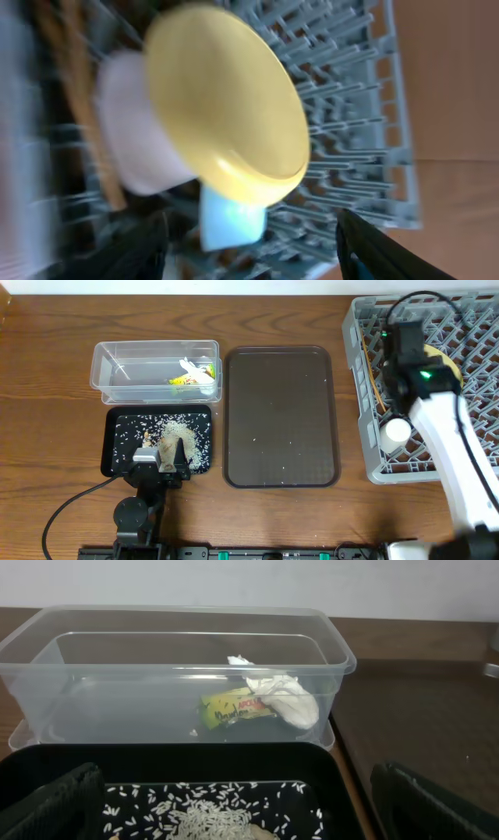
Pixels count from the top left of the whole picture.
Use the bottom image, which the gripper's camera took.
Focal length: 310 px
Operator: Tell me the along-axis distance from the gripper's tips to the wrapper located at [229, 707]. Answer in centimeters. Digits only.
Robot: 17
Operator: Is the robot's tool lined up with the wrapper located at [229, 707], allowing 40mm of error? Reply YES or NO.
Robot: NO
